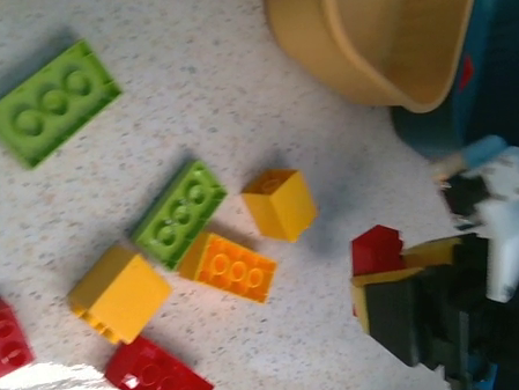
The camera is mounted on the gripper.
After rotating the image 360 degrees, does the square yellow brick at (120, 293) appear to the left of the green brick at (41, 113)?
No.

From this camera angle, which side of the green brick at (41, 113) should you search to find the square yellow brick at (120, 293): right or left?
Right.

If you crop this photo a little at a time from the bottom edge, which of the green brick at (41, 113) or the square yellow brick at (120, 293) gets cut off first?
The square yellow brick.

